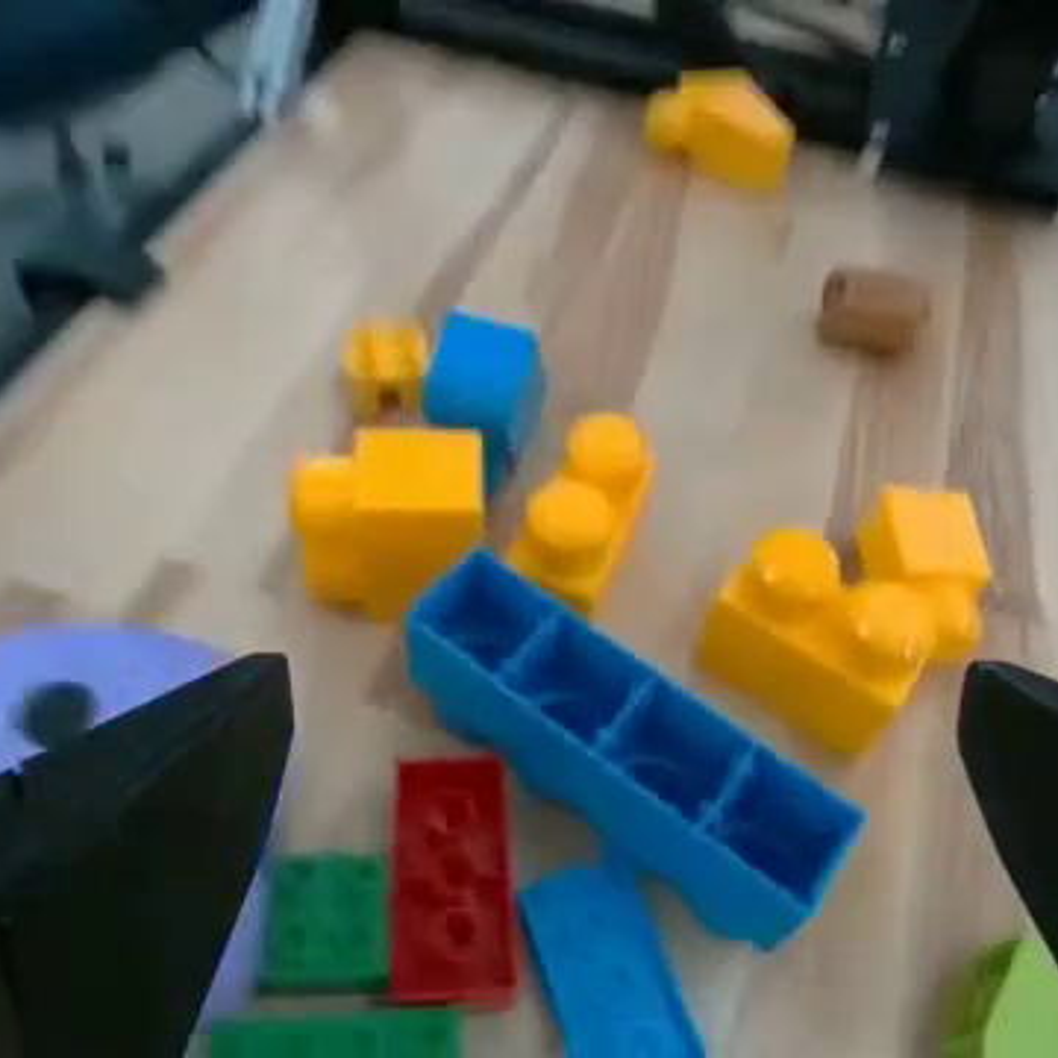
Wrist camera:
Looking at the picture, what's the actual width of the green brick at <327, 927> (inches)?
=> Approximately 1.2 in.
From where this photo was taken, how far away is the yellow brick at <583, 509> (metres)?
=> About 0.296 m.
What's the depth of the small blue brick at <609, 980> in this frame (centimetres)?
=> That's 25.2 cm.
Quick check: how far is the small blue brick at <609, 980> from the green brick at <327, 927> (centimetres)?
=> Approximately 7.6 cm.
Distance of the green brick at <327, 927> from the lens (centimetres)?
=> Close to 24.7 cm.
